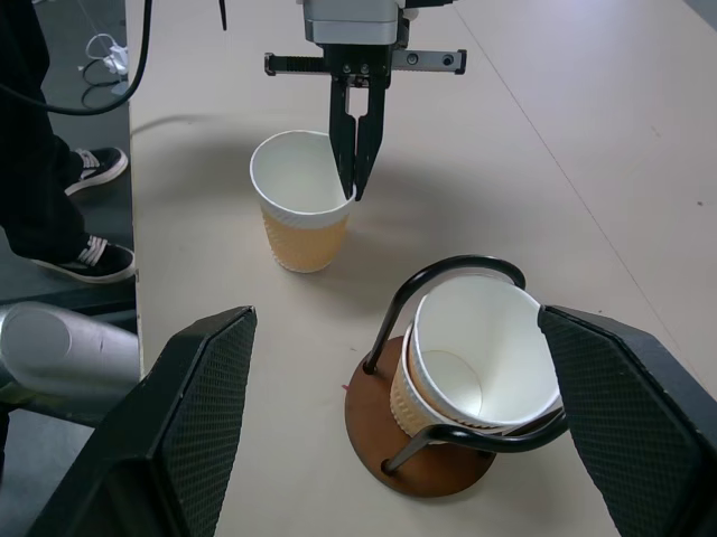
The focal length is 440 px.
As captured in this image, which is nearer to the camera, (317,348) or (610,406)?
(610,406)

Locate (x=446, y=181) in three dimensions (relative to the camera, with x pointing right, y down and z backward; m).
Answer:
(0.087, -0.081, -0.409)

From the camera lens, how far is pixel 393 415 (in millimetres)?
281

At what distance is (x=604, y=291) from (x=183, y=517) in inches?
15.09

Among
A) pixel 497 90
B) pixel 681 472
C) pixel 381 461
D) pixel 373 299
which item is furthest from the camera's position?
pixel 497 90

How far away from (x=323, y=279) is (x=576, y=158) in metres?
0.301

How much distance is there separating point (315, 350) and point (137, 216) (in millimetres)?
178

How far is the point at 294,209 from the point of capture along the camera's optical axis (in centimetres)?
33.4

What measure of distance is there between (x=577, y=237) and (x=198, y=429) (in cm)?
40.0

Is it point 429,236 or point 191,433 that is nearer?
point 191,433

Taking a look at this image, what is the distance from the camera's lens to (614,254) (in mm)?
389

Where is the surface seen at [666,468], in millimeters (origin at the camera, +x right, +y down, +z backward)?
(45, 29, -63)

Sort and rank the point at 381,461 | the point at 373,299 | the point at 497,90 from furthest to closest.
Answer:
the point at 497,90 > the point at 373,299 > the point at 381,461

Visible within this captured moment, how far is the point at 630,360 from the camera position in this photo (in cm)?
7.3

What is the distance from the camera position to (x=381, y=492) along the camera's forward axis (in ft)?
0.875

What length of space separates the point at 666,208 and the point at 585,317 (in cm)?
43.0

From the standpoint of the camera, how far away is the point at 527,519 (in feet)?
0.871

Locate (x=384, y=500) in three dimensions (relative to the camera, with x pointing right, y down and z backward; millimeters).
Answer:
(20, 139, -265)

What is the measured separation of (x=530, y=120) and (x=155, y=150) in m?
0.378

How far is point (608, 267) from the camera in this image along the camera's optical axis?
0.380 meters

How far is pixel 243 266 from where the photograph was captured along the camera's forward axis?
0.339 m

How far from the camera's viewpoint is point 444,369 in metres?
0.276

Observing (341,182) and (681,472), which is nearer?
(681,472)
